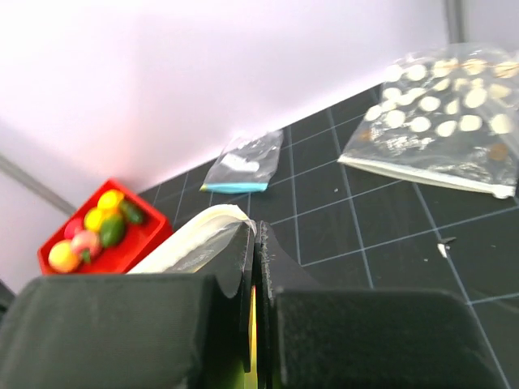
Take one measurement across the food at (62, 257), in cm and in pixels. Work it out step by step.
True span: about 6.7 cm
Opposite edges: (49, 265), (73, 252)
Span in pixels = sqrt((73 - 49)^2 + (265 - 252)^2) = 27 px
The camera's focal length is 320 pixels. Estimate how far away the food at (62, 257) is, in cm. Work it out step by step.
Depth = focal length * true span / span in pixels = 320 * 6.7 / 27 = 79.4 cm
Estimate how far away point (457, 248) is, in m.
0.412
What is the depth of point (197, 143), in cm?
87.6
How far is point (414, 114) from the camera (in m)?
0.531
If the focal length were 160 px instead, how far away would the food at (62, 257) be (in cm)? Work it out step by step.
Depth = focal length * true span / span in pixels = 160 * 6.7 / 27 = 39.7 cm
